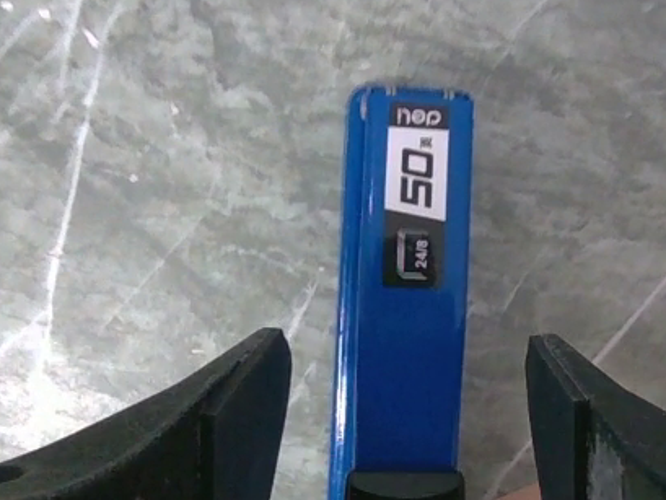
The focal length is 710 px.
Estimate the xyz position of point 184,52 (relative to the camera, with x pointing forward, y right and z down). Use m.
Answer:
(0.185, -0.037, -0.050)

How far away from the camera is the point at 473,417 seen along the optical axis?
198 millimetres

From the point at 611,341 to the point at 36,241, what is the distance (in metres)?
0.157

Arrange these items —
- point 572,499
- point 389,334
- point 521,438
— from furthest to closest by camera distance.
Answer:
point 521,438 → point 389,334 → point 572,499

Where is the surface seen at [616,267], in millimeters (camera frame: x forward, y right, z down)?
(188, 79, 5)

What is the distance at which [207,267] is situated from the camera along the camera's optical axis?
194mm

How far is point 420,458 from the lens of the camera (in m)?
0.150

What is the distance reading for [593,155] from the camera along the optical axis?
18.3 cm

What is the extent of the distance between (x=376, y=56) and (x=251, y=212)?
0.171 ft

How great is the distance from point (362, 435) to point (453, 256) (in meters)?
0.043

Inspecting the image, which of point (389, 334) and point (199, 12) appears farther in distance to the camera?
point (199, 12)

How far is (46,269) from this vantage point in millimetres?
197

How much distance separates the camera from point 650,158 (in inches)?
7.19

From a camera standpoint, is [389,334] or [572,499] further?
[389,334]

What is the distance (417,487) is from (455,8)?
0.385 ft

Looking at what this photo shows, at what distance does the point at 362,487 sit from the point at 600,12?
0.132 metres

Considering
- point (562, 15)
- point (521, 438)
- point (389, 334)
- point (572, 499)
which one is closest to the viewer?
point (572, 499)

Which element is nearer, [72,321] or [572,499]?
[572,499]

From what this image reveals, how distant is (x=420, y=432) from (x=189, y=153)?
93 millimetres

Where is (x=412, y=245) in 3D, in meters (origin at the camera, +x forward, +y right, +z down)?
(0.150, 0.017, -0.001)

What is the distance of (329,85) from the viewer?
0.605 feet

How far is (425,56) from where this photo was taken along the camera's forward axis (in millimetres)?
182

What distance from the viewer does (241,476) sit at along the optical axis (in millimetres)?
115
